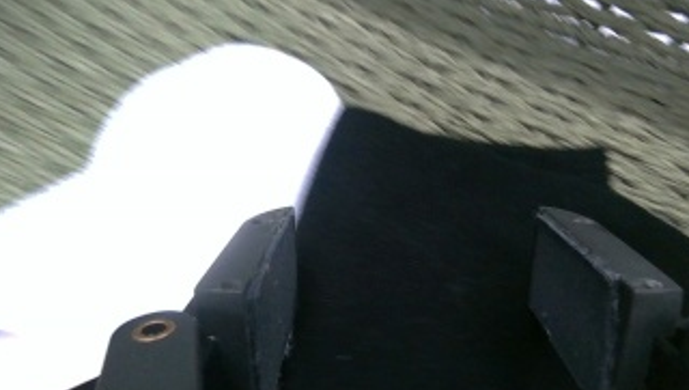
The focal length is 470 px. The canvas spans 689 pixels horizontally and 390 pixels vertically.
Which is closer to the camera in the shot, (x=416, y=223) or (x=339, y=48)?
(x=416, y=223)

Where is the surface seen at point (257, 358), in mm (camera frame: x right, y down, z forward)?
(-14, 26, 75)

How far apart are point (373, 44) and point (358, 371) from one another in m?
0.120

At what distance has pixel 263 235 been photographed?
93 millimetres

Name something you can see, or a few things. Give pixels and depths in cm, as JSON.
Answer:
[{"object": "black sock", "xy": [440, 242], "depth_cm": 13.9}, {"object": "white sock", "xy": [169, 177], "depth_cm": 16.1}]

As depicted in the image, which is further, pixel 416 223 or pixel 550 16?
pixel 550 16

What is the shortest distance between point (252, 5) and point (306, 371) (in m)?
0.145

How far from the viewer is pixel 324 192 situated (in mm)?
151

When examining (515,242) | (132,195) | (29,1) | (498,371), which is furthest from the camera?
(29,1)

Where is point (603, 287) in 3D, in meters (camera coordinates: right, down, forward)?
(0.043, 0.015, 0.073)

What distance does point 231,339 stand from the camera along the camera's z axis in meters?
0.073

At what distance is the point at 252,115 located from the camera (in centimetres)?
16.8

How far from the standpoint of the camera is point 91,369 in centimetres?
13.1

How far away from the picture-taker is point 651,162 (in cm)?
15.0

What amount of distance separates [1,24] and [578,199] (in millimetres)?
229

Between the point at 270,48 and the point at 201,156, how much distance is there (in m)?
0.051

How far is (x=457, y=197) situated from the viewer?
5.73 inches

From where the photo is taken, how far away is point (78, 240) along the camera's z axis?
0.153 metres
